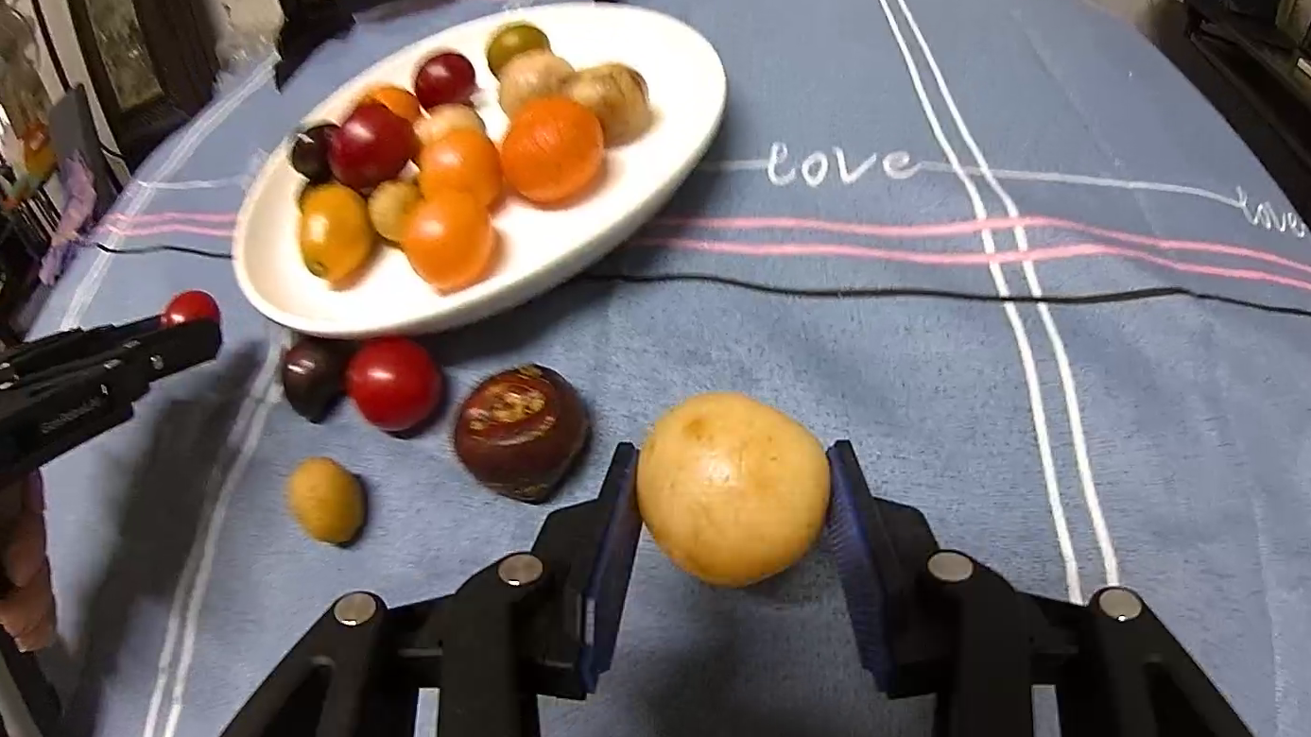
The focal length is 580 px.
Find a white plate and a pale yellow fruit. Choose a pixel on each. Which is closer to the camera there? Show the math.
White plate: at (585, 33), depth ≈ 31.1 cm
Pale yellow fruit: at (733, 481), depth ≈ 10.1 cm
Comparison: 10.1 < 31.1
Closer: pale yellow fruit
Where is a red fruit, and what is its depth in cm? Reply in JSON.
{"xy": [391, 374], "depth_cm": 16.3}
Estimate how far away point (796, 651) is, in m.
0.13
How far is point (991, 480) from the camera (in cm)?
15.7
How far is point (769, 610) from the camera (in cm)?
13.7
